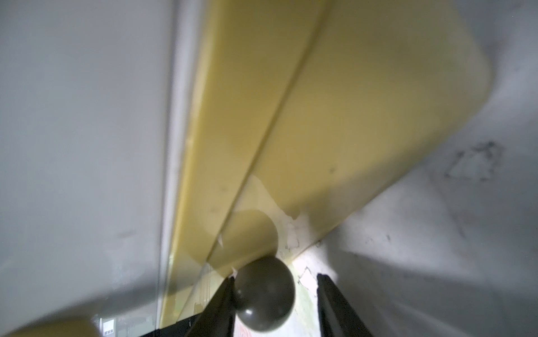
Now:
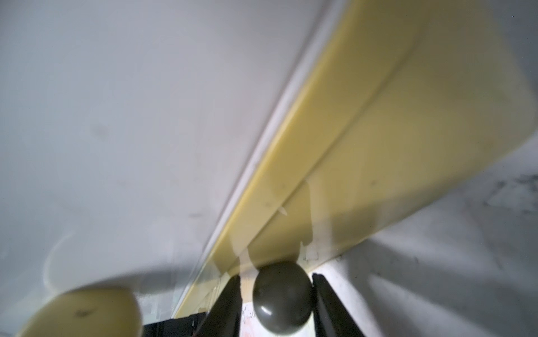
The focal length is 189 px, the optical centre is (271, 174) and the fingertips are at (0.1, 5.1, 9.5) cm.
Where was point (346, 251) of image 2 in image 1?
[324, 235]
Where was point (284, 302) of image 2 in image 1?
[265, 299]
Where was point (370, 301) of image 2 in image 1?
[349, 282]
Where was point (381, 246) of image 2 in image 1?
[355, 227]
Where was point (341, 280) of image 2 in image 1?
[322, 265]
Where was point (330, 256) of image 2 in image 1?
[310, 242]
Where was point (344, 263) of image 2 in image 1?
[323, 248]
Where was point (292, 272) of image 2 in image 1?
[271, 267]
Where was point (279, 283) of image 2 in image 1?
[258, 281]
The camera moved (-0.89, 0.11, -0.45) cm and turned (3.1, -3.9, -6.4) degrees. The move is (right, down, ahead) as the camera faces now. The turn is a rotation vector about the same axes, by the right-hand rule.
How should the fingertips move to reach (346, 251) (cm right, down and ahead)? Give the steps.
Match in image 1: (324, 235)
Lens distortion: small
Without the rotation = (324, 235) rotated by (-3.1, 3.9, 6.4) degrees = (331, 254)
Shift in x = 331 - 346 = -15 px
Pixels from centre = 331 - 271 = 60 px
Depth = (focal length · move right - pixels from centre · move ahead) / shift = (189 · (-0.89) - 60 · (-0.45)) / (-15) = (-168.21 - (-27)) / (-15) = -141.21 / (-15) = 9.4 cm
Right of the camera ≈ 3.7 cm
Down from the camera ≈ 3.5 cm
From the fingertips = (right, down, depth) - fingertips = (3.7, 3.5, 9.4) - (0.1, 5.1, 9.5) = (3.6, -1.6, -0.1) cm
Between the fingers? maybe
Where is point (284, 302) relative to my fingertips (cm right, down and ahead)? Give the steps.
Match in image 1: (265, 299)
Lens distortion: small
Without the rotation = (265, 299) rotated by (-3.1, 3.9, 6.4) degrees = (263, 313)
Shift in x = 263 - 284 = -21 px
Pixels from centre = 263 - 271 = -8 px
Depth = (focal length · move right - pixels from centre · move ahead) / shift = (189 · (-0.89) - (-8) · (-0.45)) / (-21) = (-168.21 - 3.6) / (-21) = -171.81 / (-21) = 8.2 cm
Right of the camera ≈ 0.6 cm
Down from the camera ≈ 5.1 cm
From the fingertips = (right, down, depth) - fingertips = (0.6, 5.1, 8.2) - (0.1, 5.1, 9.5) = (0.5, 0.0, -1.3) cm
Between the fingers? yes
